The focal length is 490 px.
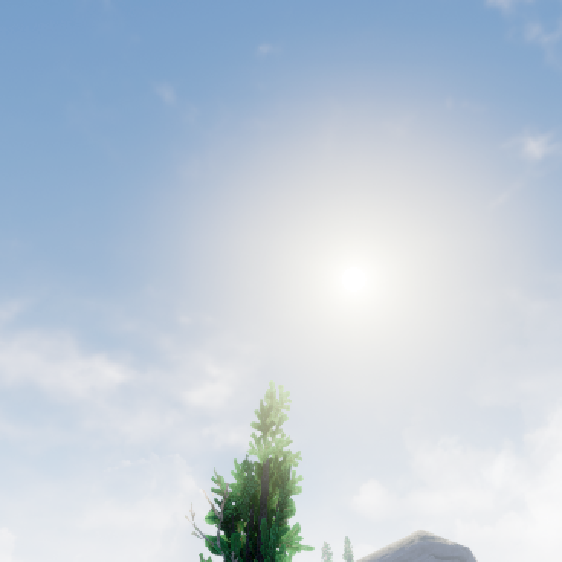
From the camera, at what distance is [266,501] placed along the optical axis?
136 inches

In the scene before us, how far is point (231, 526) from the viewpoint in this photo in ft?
11.0

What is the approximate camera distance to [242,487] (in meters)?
3.36

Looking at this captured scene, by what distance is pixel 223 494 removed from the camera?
3.47m

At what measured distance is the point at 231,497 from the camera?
3.33 meters

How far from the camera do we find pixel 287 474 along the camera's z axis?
366 centimetres

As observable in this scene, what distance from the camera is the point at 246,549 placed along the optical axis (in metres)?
3.15

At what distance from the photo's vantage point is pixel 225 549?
9.90ft
